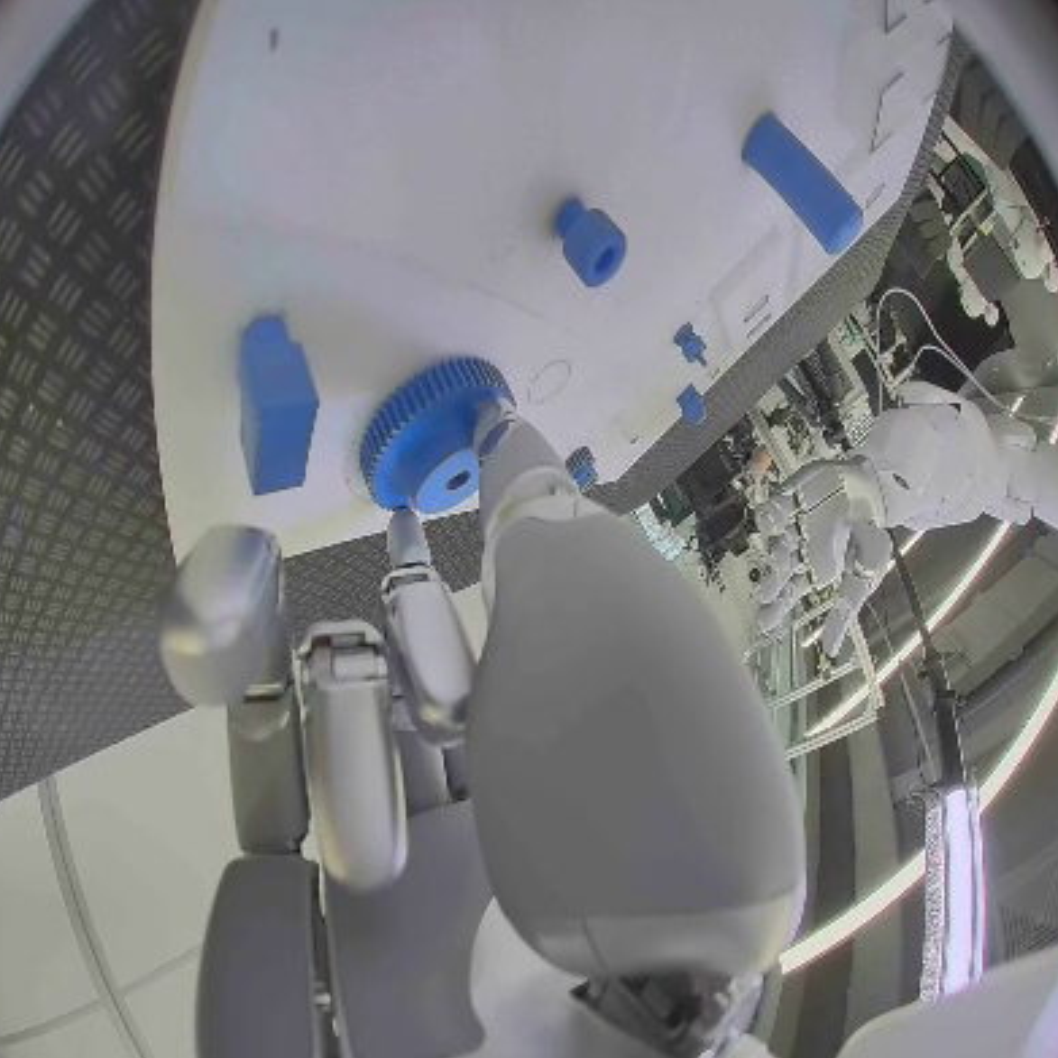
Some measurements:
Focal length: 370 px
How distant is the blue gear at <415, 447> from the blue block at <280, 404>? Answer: ~6.0 centimetres
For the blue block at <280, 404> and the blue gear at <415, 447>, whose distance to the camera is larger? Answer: The blue gear
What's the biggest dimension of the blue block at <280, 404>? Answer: ~3.1 centimetres
